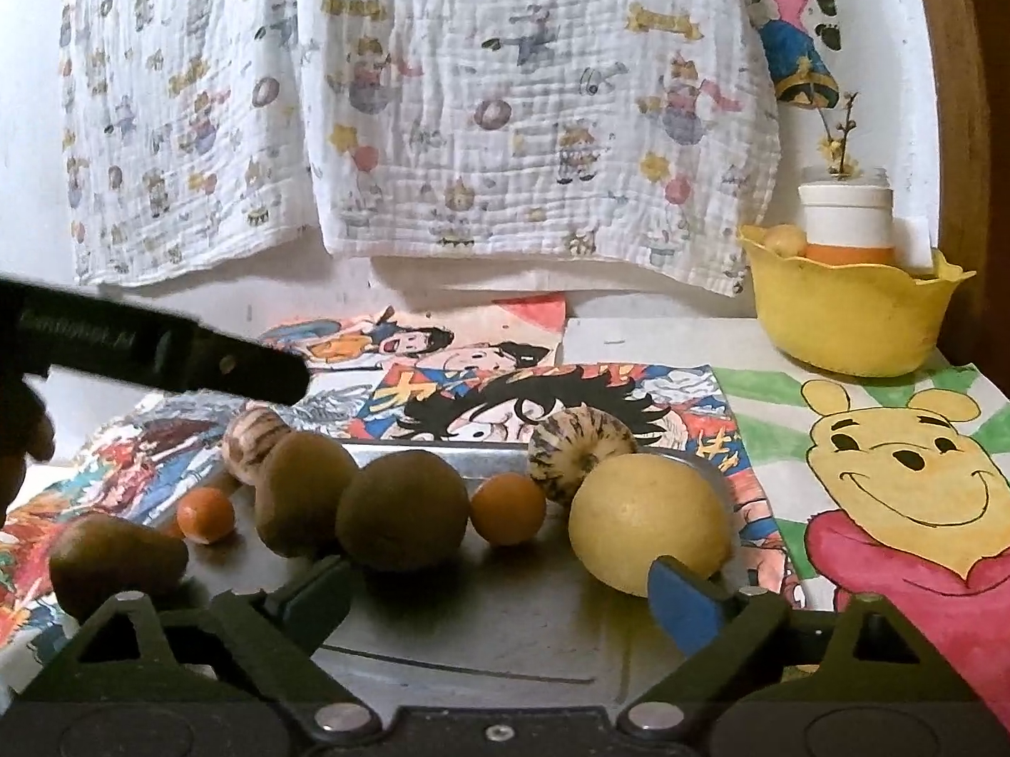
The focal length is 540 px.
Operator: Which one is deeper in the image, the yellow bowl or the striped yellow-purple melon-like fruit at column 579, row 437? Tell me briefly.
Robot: The yellow bowl, it's more distant.
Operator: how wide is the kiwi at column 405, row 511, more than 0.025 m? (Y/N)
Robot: Y.
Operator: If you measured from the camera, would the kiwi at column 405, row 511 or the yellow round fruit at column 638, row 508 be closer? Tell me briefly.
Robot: That would be the yellow round fruit.
